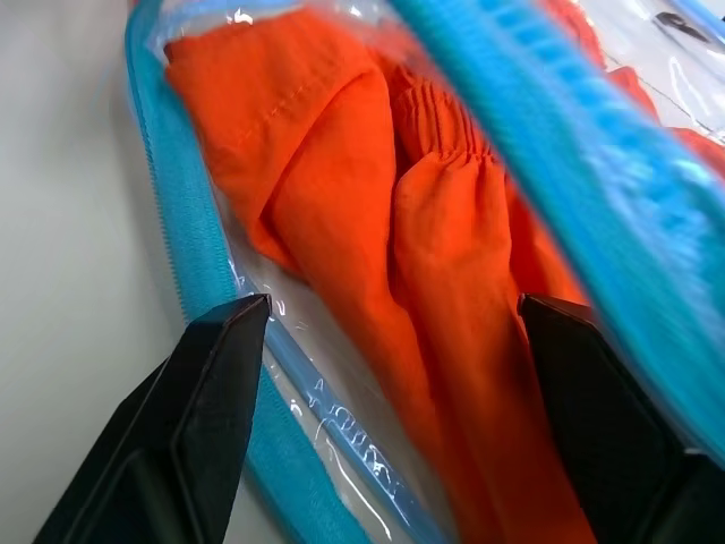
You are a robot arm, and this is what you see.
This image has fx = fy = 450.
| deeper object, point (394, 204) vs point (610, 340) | Point (394, 204). |
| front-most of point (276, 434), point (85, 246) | Point (276, 434). |
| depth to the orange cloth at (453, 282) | 9.4 centimeters. |
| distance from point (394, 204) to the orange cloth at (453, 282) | 2.4 centimeters. |
